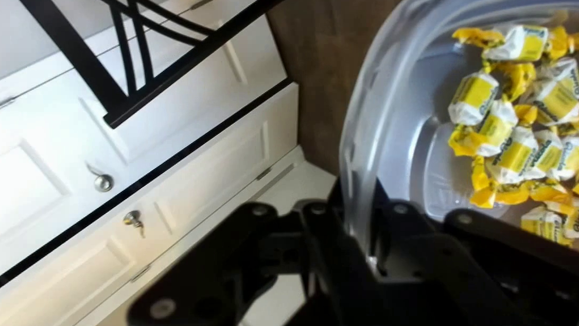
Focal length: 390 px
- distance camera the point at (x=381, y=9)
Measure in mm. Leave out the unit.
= 1214
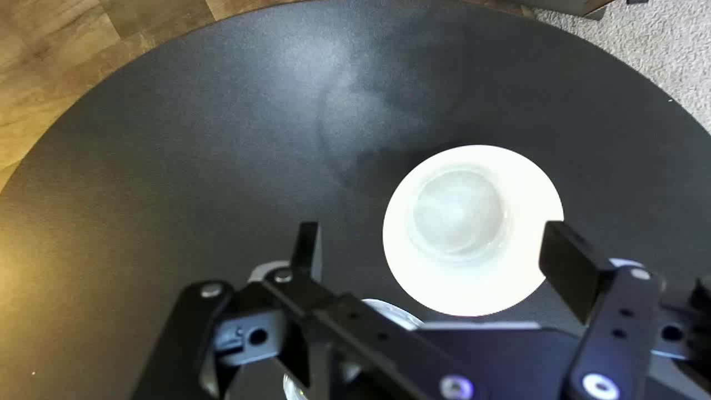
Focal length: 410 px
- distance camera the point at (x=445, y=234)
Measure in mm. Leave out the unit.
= 438
